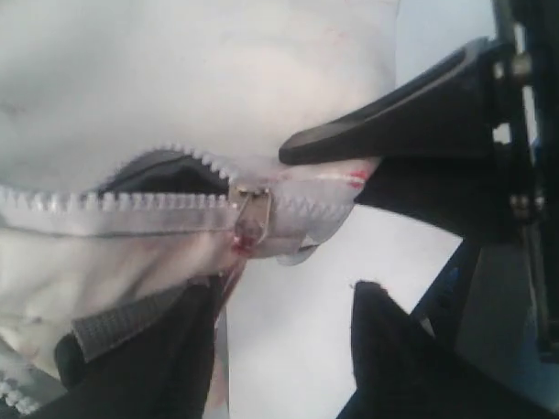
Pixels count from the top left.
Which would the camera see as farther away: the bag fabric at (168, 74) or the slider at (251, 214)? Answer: The bag fabric
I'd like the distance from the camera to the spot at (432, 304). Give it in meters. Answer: Approx. 0.504 meters
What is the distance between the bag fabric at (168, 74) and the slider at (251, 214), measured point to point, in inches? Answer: Approx. 6.5 inches
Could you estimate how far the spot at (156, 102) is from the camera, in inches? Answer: Approx. 10.2 inches
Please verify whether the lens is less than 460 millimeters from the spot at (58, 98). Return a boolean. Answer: True
